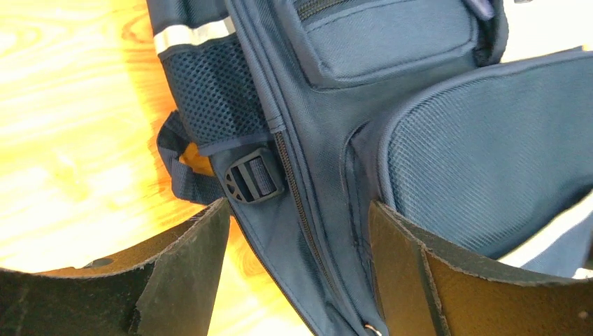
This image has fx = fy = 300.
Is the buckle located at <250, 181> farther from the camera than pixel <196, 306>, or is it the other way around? buckle located at <250, 181>
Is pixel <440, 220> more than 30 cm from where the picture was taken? No.
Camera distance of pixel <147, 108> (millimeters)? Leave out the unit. 229
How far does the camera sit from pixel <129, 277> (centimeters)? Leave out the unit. 6.1
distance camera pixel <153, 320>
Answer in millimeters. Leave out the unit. 72
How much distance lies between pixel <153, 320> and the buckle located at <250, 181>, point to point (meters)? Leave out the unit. 0.107
